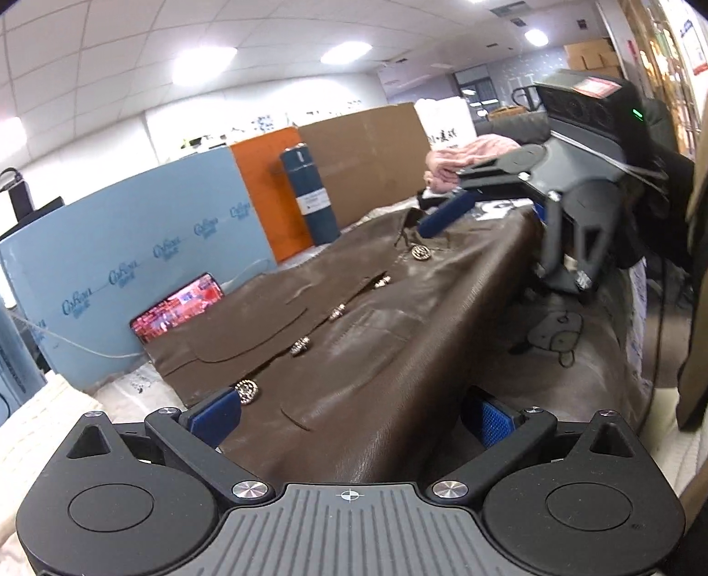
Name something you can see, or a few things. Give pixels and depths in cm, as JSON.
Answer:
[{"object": "dark blue cylinder", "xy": [312, 192], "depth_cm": 68.3}, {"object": "orange panel", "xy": [268, 184], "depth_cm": 71.1}, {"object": "lit screen", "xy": [179, 307], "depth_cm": 46.7}, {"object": "brown leather jacket", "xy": [350, 321], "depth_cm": 29.2}]

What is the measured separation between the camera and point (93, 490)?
0.046m

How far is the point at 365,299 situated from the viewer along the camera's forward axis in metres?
0.323

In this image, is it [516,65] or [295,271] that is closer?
[295,271]

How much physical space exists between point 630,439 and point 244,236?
24.73 inches

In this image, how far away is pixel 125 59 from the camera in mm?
1920

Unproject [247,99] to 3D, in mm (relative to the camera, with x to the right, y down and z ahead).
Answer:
(-1478, -2652, 4086)

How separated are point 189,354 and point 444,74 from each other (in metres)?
6.696

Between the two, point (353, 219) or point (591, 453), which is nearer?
point (591, 453)

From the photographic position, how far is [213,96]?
375.8 cm

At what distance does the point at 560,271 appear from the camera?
0.137m

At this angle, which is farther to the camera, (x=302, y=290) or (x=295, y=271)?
(x=295, y=271)

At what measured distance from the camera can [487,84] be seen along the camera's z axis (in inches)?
206.19

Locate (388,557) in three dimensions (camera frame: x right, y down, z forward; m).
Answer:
(0.006, 0.043, 0.042)

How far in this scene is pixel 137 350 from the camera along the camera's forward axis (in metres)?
0.420

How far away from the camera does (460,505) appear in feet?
0.182

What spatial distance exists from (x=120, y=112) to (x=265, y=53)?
184.0cm

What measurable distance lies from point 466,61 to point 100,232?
6.726 m
